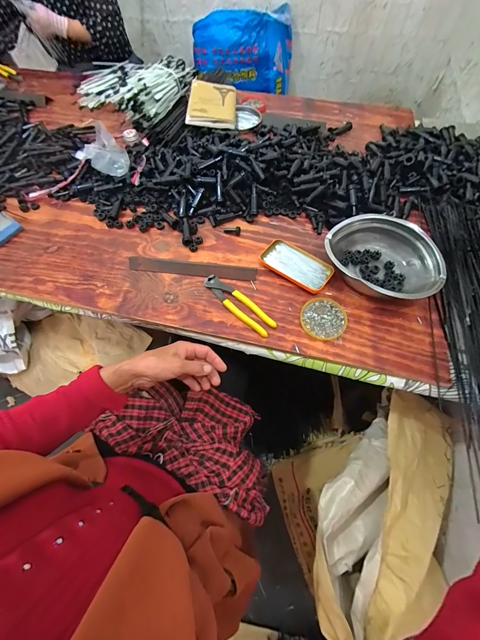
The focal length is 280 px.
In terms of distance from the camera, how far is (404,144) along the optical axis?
2.445ft

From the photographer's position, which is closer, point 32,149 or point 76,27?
point 32,149

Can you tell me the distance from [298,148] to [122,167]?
0.469m

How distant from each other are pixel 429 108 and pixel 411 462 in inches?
63.00

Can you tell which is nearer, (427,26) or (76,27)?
(76,27)

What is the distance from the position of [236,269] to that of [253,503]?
446 millimetres

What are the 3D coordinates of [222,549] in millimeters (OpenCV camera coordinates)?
(-24, 315, 401)

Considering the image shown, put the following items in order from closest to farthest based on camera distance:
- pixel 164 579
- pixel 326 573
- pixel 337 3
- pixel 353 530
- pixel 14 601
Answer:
pixel 14 601, pixel 164 579, pixel 326 573, pixel 353 530, pixel 337 3

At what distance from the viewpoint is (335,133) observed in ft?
2.617

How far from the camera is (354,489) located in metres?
0.559

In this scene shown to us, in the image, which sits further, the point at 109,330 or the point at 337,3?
the point at 337,3

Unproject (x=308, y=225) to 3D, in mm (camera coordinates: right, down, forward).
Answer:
(162, -227, 642)

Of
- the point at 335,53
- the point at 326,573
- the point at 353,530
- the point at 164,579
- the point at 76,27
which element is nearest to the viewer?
the point at 164,579

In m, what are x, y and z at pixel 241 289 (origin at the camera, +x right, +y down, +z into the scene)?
(0.004, -0.066, 0.559)

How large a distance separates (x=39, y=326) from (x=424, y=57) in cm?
216.9

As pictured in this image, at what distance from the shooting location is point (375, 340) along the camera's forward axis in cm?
51.0

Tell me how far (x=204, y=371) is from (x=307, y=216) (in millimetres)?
440

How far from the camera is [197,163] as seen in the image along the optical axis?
26.60 inches

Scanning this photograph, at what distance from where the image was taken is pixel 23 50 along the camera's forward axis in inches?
49.14

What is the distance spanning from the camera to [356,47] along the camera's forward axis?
1348mm

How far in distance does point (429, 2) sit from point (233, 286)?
172.2 centimetres

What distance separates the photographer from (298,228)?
0.639 m

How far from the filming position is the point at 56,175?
73.9 centimetres
